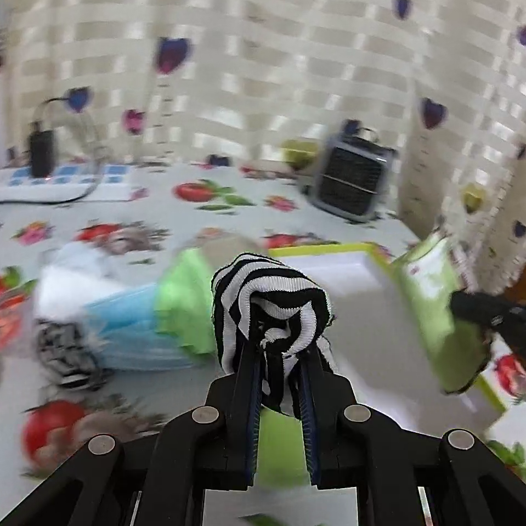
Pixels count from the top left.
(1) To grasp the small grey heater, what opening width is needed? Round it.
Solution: About 12 cm.
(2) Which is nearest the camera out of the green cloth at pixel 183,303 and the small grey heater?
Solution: The green cloth.
